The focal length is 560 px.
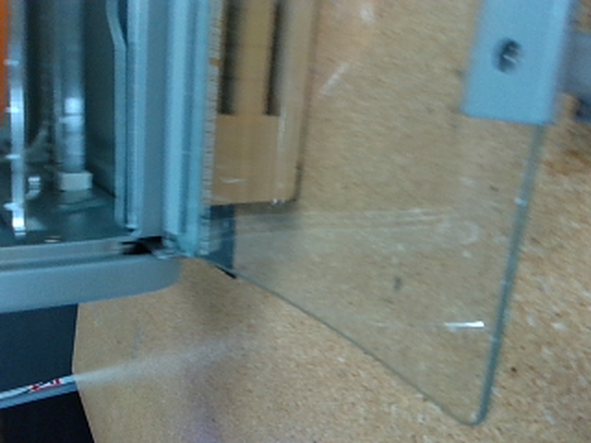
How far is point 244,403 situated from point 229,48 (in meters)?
0.228

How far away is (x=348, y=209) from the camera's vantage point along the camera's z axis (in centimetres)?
26.3

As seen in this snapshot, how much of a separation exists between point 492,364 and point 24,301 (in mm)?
185

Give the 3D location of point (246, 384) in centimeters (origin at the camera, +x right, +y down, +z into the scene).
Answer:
(-3.8, 10.7, 36.8)

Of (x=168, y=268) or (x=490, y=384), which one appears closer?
(x=490, y=384)

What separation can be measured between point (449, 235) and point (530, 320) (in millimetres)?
43

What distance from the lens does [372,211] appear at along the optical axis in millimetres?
249

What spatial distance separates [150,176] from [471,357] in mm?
155

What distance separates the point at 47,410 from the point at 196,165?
68.8 centimetres

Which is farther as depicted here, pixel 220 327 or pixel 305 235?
pixel 220 327

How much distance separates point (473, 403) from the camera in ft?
0.685

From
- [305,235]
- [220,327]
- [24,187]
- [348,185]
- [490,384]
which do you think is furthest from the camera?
[220,327]

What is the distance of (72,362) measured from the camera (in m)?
0.819

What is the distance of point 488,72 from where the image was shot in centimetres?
12.5

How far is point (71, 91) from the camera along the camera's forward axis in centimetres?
33.8

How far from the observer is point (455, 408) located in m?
0.217

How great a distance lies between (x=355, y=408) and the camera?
27.1cm

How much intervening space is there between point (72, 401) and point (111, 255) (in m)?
0.650

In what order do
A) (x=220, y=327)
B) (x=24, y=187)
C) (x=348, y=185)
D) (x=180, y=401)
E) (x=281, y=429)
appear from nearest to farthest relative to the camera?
(x=24, y=187) → (x=348, y=185) → (x=281, y=429) → (x=220, y=327) → (x=180, y=401)

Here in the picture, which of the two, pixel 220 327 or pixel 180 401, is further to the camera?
pixel 180 401

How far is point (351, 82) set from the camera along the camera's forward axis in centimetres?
25.6

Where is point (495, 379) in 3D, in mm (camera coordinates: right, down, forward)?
(68, 56, 202)

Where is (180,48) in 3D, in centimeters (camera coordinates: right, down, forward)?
(-5.3, -7.2, 23.9)
